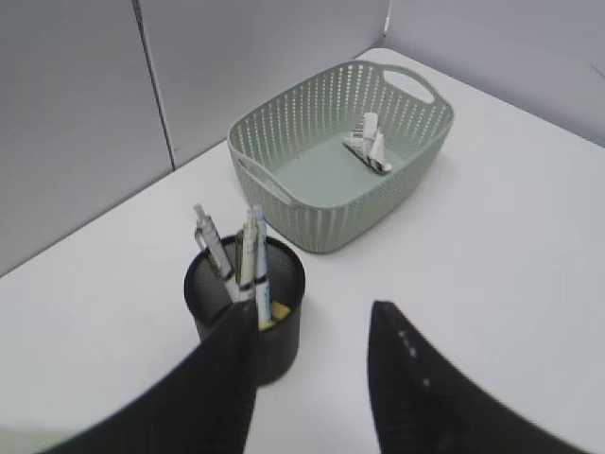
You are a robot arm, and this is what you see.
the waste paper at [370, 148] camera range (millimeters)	529
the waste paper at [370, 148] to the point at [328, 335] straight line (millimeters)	227
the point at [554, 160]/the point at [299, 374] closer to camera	point at [299, 374]
